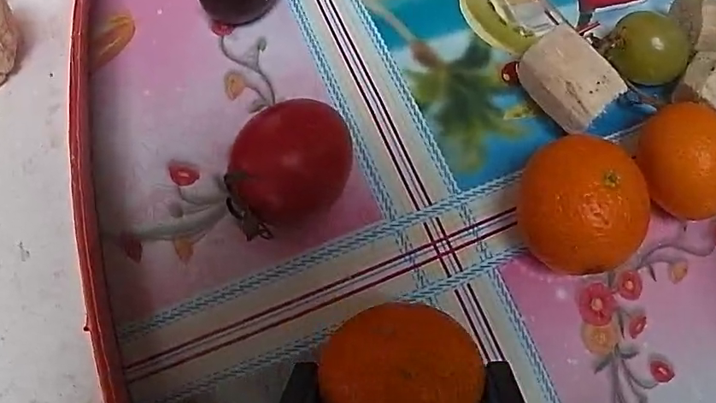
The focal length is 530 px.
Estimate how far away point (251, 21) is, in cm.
15.4
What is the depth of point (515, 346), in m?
0.14
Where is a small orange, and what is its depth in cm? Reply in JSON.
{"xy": [400, 372], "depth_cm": 10.3}
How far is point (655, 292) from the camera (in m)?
0.14
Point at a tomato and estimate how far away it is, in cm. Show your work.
Position in the image: (290, 159)
Opposite edges: (227, 189), (350, 135)
Size in pixels = sqrt((350 - 227)**2 + (189 - 135)**2) = 134 px
Real size ~ 3.2 cm
Distance = focal length * real size / size in pixels = 530 * 3.2 / 134 = 12.7 cm
